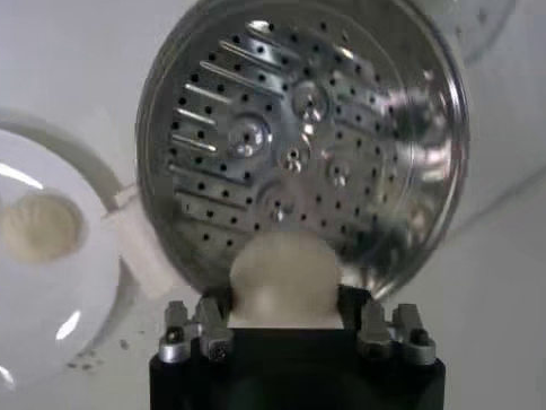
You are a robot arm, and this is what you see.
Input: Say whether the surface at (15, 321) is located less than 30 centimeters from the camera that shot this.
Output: No.
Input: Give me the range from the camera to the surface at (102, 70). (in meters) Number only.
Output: 0.426
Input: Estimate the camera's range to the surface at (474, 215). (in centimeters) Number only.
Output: 62.7
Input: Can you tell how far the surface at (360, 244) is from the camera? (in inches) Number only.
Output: 14.6
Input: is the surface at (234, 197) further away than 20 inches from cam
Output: No.
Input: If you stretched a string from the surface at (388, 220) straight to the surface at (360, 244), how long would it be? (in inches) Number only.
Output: 1.4
